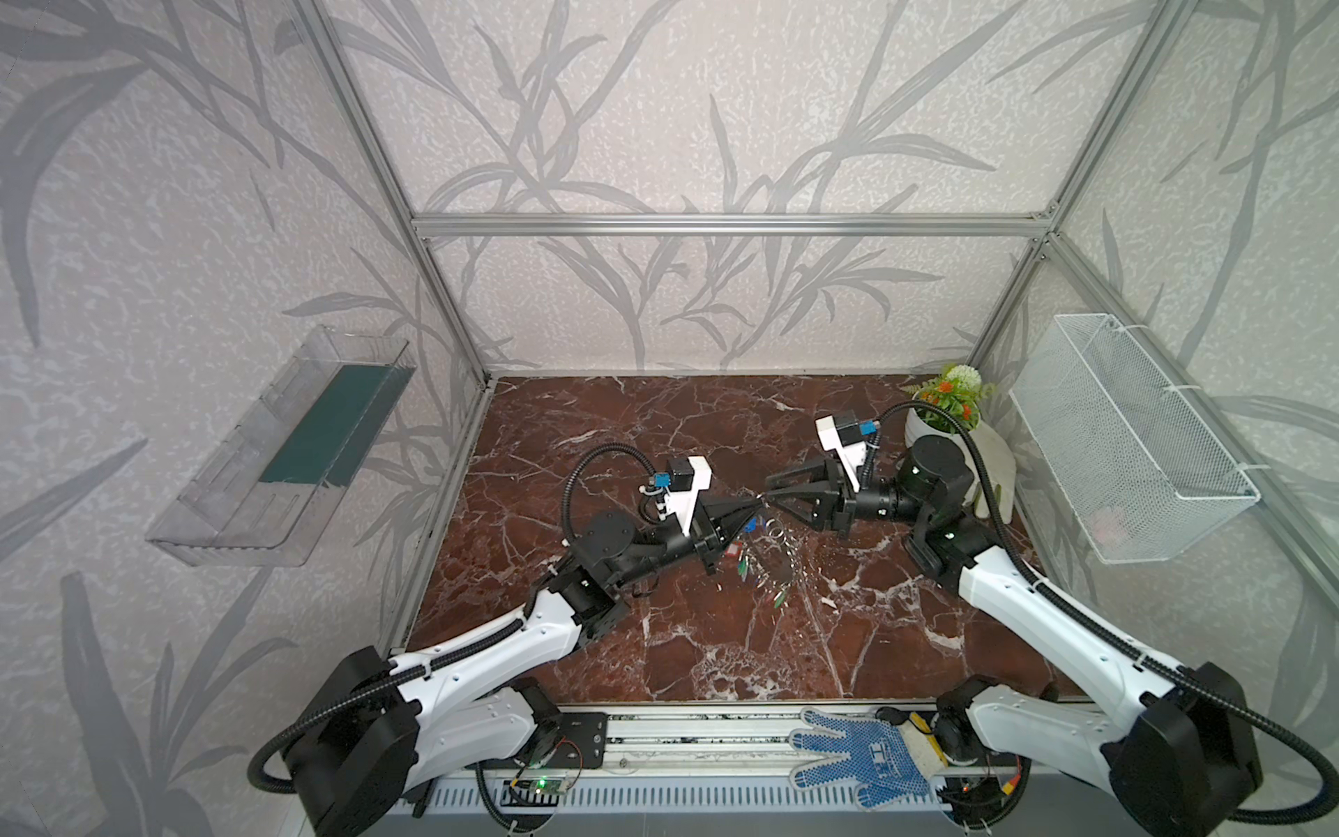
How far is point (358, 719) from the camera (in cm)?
45.3
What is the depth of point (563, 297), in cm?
111.9
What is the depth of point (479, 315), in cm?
114.4
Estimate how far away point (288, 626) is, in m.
0.71
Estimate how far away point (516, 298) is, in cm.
111.7
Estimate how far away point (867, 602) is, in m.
0.89
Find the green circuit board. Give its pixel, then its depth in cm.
(546, 784), 71.7 cm
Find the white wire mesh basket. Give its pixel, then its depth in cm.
(1135, 487), 78.8 cm
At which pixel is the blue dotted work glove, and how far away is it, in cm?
(882, 764), 72.6 cm
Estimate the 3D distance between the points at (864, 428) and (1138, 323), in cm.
55.6
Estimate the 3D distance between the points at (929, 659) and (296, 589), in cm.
96.0
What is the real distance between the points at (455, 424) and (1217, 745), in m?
1.28
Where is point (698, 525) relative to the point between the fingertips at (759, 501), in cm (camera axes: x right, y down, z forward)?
-7.7, 2.1, -5.2
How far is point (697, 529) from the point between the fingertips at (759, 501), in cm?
9.7
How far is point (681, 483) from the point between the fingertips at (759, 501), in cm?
12.7
